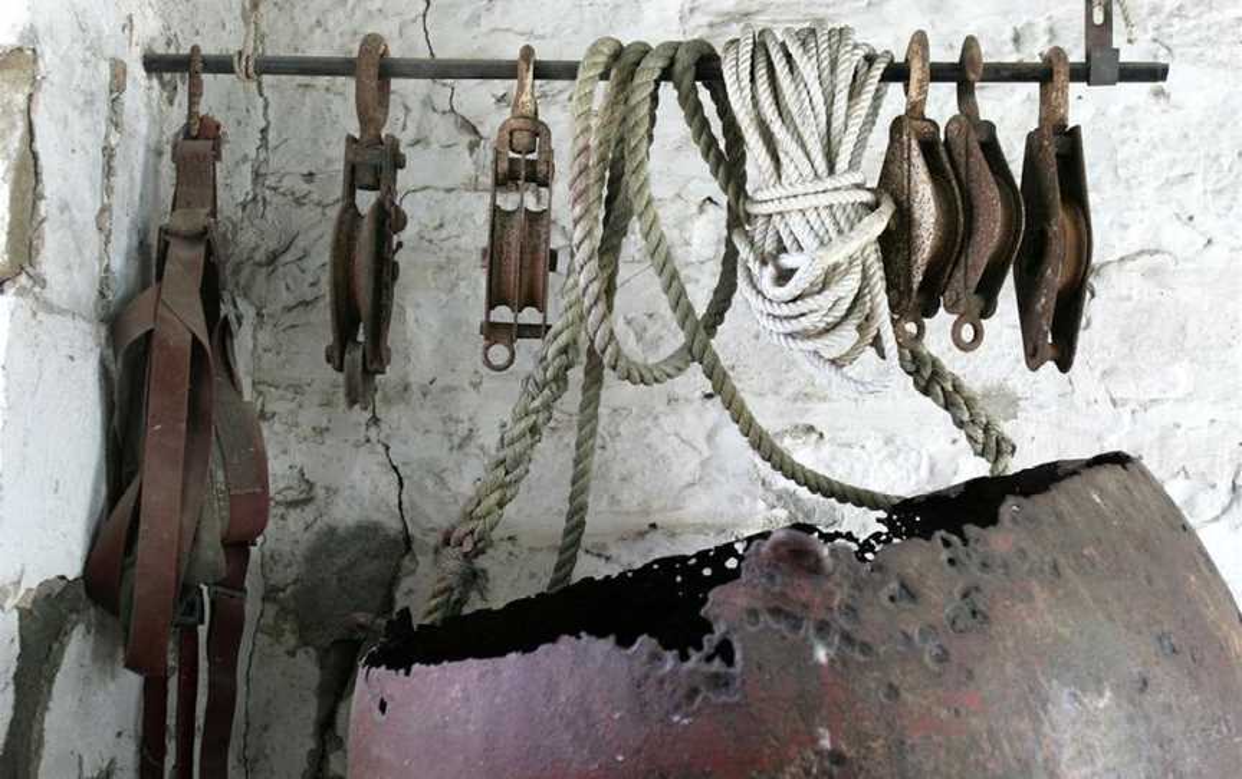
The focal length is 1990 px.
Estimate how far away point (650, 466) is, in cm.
232.6
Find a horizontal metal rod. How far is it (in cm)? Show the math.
Location: (567, 68)
Opposite edges: (143, 61), (1163, 75)
Size in the image = sqrt((1163 - 143)^2 + (75 - 61)^2) = 1020 px
Actual size ≈ 101.2 cm
Distance = focal length * actual size / size in the image = 1990 * 101.2 / 1020 = 197.4 cm
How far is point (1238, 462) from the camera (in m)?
2.293
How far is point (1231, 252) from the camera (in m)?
2.312
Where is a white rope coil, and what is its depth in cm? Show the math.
Location: (811, 190)
Opposite edges: (794, 29), (831, 374)
Size in the image = sqrt((831 - 794)^2 + (374 - 29)^2) = 347 px
Actual size ≈ 32.0 cm
Distance = focal length * actual size / size in the image = 1990 * 32.0 / 347 = 183.5 cm
